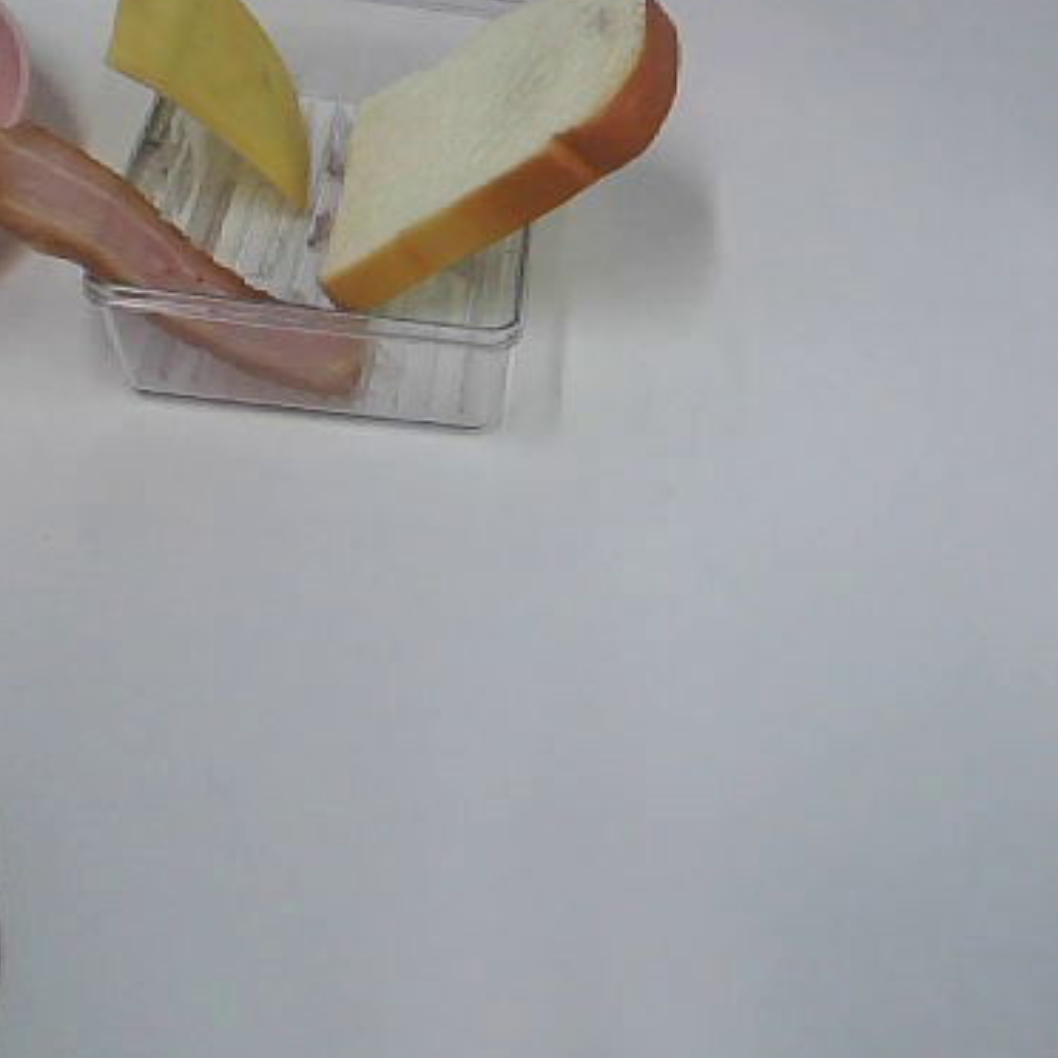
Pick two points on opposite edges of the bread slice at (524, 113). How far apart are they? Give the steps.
Physical size: about 13.1 cm
Edges: (330, 234), (671, 22)
Size in pixels = sqrt((671 - 330)^2 + (234 - 22)^2) = 402 px
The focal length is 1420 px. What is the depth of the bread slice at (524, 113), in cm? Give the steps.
Depth = focal length * physical size / size in pixels = 1420 * 13.1 / 402 = 46.3 cm
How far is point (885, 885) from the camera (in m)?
0.370
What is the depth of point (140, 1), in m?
0.483
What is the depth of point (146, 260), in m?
0.427
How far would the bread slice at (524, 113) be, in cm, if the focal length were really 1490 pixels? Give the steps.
Depth = focal length * physical size / size in pixels = 1490 * 13.1 / 402 = 48.6 cm
